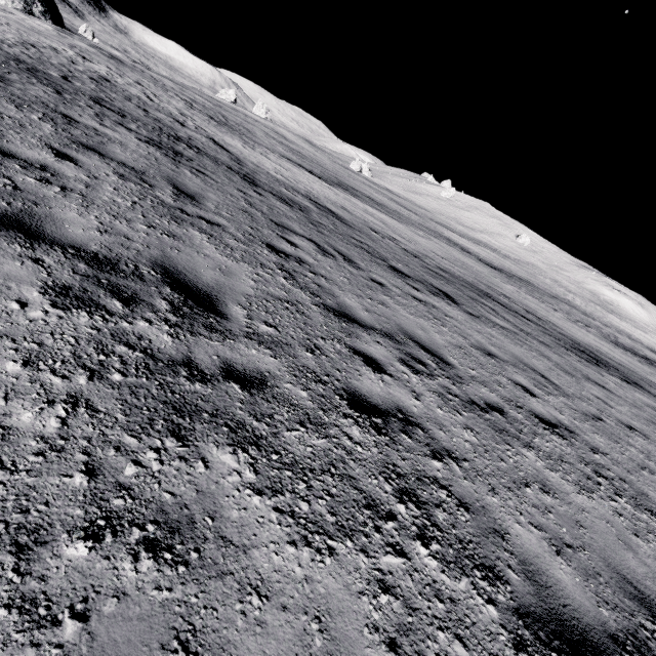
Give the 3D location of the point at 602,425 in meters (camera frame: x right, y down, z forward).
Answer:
(5.84, 2.08, 6.98)

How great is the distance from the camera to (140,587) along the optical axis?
1.45 meters

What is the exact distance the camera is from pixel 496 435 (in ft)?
14.5

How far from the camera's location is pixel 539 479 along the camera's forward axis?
13.1 ft

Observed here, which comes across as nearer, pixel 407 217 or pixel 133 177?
pixel 133 177

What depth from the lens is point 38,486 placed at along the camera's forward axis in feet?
5.17

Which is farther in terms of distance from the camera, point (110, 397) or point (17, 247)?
point (17, 247)

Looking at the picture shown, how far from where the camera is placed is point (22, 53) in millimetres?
11492

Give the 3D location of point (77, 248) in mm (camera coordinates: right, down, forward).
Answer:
(-2561, -812, 3352)

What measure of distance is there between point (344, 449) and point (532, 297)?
1100 inches

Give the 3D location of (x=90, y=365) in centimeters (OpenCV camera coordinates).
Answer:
(-165, 26, 228)

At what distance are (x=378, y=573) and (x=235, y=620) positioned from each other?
0.93m

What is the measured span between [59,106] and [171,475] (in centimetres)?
1024

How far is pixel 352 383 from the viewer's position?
3.74 m

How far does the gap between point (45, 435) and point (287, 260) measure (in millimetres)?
4942

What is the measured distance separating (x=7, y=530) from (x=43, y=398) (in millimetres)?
764

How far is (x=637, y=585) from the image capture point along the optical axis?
3188 mm

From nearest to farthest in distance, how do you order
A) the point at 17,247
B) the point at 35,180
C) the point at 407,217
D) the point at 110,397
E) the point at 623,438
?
1. the point at 110,397
2. the point at 17,247
3. the point at 35,180
4. the point at 623,438
5. the point at 407,217

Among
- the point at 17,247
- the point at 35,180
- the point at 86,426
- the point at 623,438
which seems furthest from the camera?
the point at 623,438

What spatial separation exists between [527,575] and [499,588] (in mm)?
428

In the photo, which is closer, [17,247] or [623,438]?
[17,247]

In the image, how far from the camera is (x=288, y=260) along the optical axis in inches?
249

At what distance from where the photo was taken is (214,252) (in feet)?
16.2
